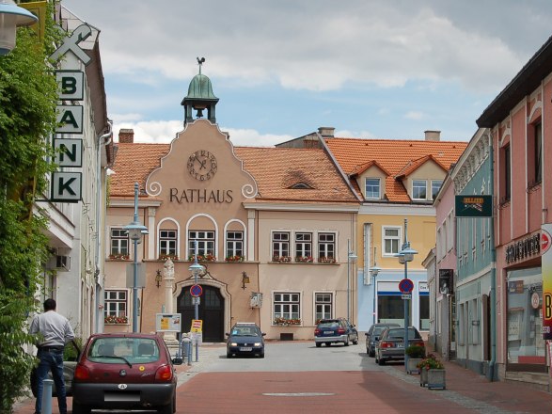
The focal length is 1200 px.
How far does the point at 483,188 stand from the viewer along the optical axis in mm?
36752

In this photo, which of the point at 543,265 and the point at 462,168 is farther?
the point at 462,168

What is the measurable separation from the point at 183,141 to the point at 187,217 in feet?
14.8

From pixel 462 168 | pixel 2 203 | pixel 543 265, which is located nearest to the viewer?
pixel 2 203

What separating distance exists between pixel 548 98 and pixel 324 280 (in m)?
44.4

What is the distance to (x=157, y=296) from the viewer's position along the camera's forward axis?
68747mm

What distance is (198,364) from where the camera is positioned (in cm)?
4453

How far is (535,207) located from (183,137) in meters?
43.6

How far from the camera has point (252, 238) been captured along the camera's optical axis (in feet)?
230

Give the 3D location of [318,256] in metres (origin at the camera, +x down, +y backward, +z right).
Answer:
(2.93, -71.31, 2.51)

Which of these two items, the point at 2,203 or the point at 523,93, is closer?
the point at 2,203

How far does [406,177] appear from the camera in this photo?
248 feet

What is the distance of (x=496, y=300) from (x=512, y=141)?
517cm

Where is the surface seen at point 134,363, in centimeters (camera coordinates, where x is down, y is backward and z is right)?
(251, -1926, -226)

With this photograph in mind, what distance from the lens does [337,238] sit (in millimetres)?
71751

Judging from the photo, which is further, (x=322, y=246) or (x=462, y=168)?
(x=322, y=246)

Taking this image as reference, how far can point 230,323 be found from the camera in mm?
68811

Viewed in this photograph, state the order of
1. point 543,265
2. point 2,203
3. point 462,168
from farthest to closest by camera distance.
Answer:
point 462,168 → point 543,265 → point 2,203

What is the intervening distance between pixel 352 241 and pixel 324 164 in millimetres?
6053

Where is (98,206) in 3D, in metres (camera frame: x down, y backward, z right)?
(-0.02, -47.62, -7.05)

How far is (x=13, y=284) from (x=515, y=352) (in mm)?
16218

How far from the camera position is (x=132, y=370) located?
19093 mm

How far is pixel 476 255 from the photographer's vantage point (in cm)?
3888
